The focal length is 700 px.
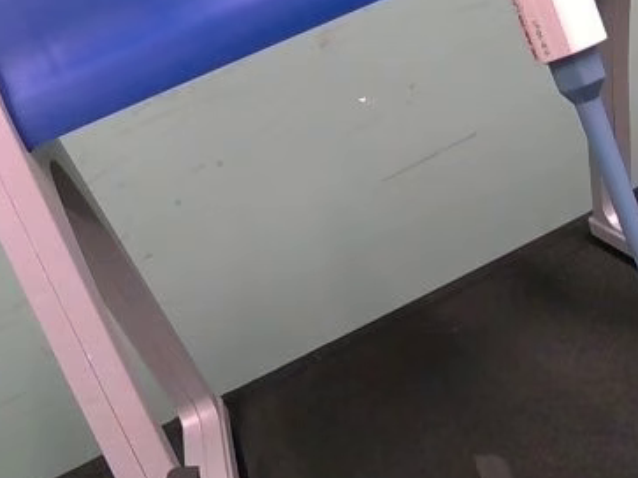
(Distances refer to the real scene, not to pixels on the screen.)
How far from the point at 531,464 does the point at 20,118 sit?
9.75 inches

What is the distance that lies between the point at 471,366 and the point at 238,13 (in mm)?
213

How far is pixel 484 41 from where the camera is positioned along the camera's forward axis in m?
0.68

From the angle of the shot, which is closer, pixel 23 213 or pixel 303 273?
pixel 23 213

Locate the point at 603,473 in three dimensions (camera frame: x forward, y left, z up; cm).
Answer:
(27.6, -11.2, -9.2)

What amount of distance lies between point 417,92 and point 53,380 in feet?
1.49

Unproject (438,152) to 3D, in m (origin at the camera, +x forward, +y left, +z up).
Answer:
(0.702, -0.120, 0.088)

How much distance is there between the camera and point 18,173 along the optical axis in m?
0.26

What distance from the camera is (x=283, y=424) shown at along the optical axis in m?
0.39

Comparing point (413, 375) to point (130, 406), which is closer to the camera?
point (130, 406)

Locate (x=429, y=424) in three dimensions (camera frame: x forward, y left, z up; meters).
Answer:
(0.340, -0.054, -0.090)

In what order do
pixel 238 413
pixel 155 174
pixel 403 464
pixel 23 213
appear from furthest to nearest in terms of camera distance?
pixel 155 174 > pixel 238 413 > pixel 403 464 > pixel 23 213

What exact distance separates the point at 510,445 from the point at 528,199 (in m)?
0.47

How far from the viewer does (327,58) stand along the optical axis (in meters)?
0.66

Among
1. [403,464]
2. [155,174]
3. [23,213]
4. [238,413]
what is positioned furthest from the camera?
[155,174]

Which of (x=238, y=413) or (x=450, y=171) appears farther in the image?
(x=450, y=171)

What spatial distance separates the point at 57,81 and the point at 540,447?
0.25 metres

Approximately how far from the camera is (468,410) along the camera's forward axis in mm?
338

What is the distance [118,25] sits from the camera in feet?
0.86

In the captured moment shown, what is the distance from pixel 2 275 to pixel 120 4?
46.0cm

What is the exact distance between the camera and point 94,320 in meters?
0.26

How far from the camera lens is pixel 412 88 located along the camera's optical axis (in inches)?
26.74

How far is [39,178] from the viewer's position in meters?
0.26
